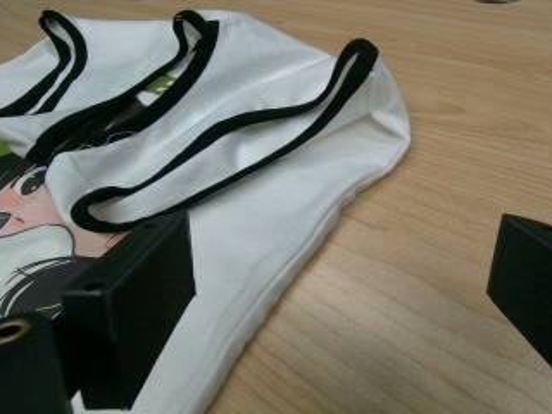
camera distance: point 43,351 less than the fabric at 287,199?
yes
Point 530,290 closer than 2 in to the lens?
no
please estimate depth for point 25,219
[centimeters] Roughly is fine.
20 cm
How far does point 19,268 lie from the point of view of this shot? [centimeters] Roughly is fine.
18 cm
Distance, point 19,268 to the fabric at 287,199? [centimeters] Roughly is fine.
13 cm
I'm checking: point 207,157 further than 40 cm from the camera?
no
